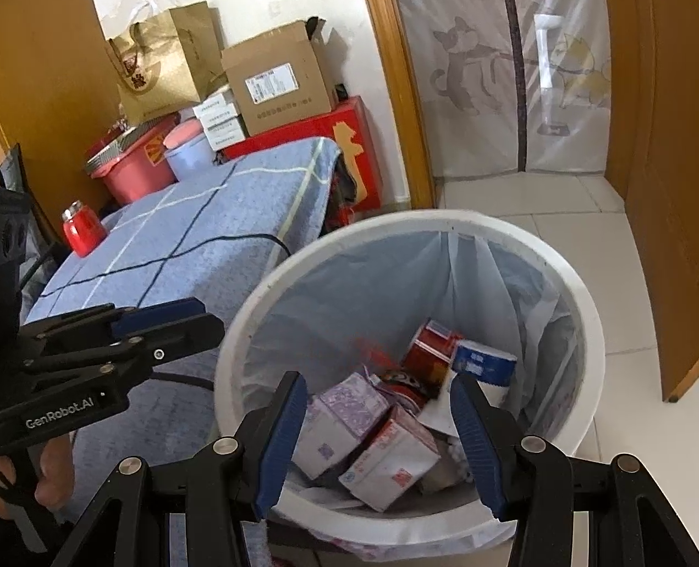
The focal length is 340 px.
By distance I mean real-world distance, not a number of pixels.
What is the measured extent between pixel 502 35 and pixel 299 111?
2.529 ft

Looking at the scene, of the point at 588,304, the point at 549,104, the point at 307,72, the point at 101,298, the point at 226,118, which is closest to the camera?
the point at 588,304

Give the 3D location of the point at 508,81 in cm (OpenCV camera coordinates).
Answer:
(55.6, -74.4, 96.6)

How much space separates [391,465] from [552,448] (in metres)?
0.12

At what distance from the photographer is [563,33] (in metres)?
0.76

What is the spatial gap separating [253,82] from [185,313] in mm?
782

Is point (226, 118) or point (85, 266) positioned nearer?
point (85, 266)

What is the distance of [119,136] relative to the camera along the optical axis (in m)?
0.80

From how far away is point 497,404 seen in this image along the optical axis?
20.1 centimetres

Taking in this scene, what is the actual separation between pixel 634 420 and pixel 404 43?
43.36 inches

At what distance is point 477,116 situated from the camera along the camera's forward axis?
1103 mm

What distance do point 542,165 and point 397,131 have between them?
26.90 inches

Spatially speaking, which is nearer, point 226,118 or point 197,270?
point 197,270

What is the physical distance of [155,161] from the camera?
905 millimetres

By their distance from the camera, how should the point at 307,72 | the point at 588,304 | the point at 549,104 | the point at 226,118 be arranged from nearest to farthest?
the point at 588,304 < the point at 307,72 < the point at 226,118 < the point at 549,104

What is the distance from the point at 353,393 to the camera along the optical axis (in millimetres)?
197

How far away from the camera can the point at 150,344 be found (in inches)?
5.35

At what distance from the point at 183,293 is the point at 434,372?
9.11 inches

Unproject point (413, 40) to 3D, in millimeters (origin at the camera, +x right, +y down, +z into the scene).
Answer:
(201, -847, 937)

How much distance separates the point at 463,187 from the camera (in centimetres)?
125.4

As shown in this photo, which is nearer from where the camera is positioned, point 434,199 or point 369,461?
point 369,461

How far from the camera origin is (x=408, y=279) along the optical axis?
0.959 feet

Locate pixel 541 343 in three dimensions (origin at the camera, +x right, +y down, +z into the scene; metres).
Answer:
(0.134, 0.042, 0.208)
